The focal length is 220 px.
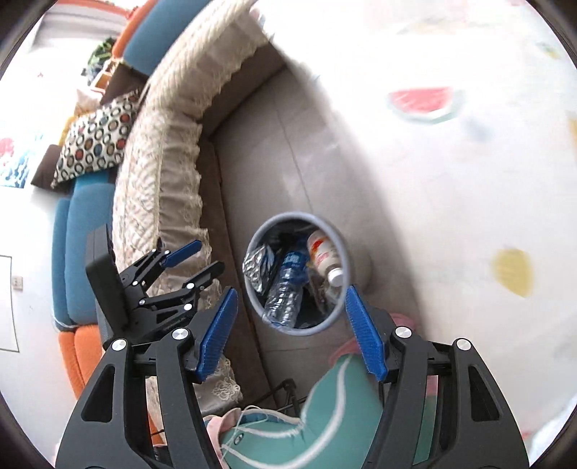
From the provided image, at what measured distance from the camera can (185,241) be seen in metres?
0.576

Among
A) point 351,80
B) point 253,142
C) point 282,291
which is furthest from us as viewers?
point 253,142

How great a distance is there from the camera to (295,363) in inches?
26.57

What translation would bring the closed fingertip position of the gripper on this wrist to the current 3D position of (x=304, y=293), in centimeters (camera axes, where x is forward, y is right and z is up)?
(32.6, 2.5, -8.7)

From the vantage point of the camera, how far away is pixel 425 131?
0.119 m

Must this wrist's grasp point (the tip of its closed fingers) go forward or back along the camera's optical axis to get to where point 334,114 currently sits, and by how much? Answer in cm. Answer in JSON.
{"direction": "forward", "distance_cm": 3.2}

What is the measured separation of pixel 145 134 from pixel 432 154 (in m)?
0.870

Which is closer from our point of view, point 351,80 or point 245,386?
point 351,80

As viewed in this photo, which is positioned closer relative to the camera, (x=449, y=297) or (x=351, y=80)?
(x=449, y=297)

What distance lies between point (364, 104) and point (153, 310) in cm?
27.0

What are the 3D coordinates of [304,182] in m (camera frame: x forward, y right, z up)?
(0.706, 0.040, 0.170)

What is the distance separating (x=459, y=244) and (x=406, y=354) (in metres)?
0.084

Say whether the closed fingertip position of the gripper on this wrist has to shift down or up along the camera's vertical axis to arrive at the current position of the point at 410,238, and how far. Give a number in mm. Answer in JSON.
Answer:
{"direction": "up", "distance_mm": 35}

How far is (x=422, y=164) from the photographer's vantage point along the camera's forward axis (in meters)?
0.121

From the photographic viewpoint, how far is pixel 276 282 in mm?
456

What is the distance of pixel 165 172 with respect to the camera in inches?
23.70

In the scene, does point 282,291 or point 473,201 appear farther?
point 282,291

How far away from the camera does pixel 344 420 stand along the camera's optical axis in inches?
5.83

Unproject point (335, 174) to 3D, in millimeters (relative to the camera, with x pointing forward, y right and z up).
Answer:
(643, 132, 184)

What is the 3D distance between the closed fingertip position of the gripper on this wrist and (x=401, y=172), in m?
0.106

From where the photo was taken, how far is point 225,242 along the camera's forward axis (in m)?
0.812

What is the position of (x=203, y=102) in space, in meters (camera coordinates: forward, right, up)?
(0.725, -0.356, 0.535)

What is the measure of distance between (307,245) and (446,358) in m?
0.428

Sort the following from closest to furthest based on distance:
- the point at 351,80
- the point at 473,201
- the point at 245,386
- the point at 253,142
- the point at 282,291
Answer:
the point at 473,201 → the point at 351,80 → the point at 282,291 → the point at 245,386 → the point at 253,142

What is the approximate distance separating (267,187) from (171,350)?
76.9 cm

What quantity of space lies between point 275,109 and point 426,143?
0.839m

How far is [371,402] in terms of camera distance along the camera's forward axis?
182mm
